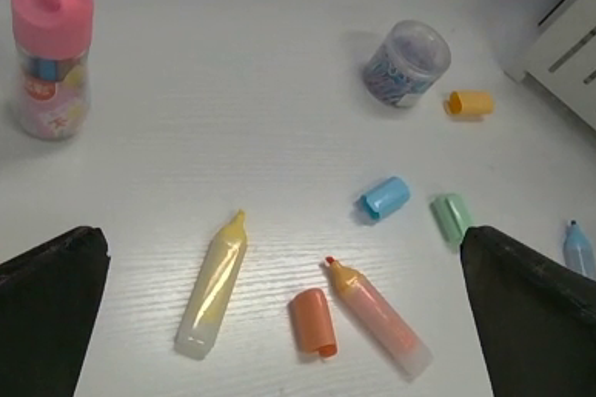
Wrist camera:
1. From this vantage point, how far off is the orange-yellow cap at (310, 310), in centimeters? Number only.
39.9
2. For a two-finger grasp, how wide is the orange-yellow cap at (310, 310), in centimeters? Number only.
2.5
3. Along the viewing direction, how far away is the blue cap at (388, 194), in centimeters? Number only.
47.0
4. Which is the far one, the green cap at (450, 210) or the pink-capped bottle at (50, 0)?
green cap
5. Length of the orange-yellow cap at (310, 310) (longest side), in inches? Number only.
1.6
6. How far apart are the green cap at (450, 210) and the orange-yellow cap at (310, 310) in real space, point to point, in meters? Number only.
0.156
